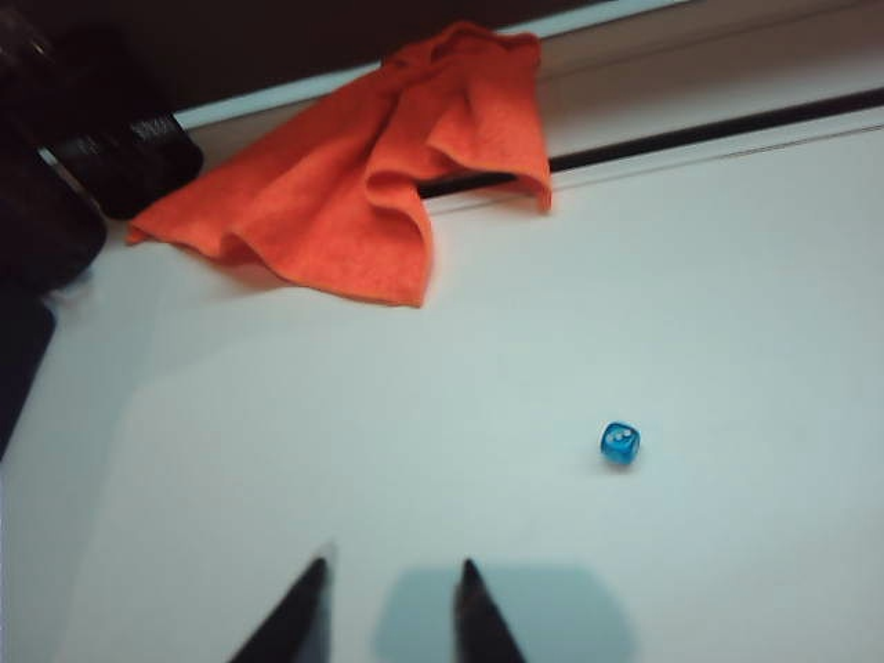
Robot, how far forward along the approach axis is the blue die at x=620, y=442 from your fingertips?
11.8 centimeters.
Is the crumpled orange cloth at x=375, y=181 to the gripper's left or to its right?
Left.
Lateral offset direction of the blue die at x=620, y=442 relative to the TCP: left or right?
Right.
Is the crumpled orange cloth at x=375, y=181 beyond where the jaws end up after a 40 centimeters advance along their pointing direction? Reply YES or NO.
NO.
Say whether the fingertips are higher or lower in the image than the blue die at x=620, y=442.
Lower.
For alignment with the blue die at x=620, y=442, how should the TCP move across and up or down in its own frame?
Right: 6.9 centimeters, down: 6.7 centimeters.
